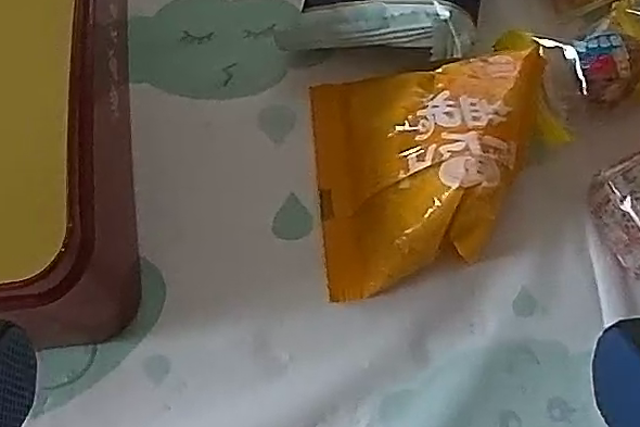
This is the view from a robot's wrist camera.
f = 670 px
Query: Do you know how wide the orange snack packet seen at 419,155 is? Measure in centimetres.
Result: about 5.8 centimetres
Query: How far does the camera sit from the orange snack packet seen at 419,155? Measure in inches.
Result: about 6.7 inches
